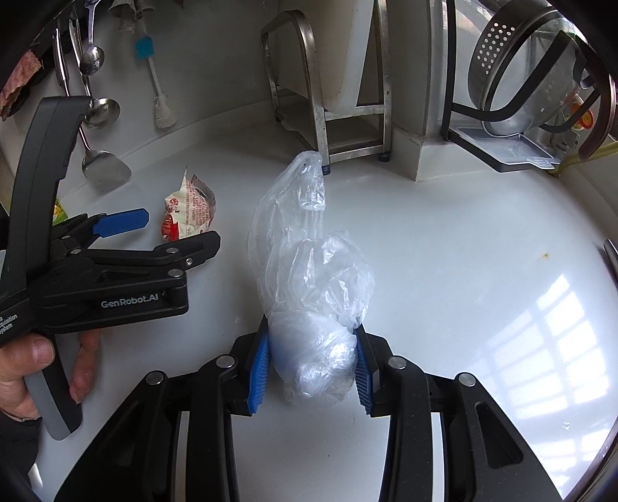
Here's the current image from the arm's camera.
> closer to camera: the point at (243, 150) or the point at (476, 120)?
the point at (476, 120)
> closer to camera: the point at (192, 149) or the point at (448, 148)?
the point at (448, 148)
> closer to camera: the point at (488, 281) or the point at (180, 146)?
the point at (488, 281)
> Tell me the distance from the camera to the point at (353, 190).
20.2cm
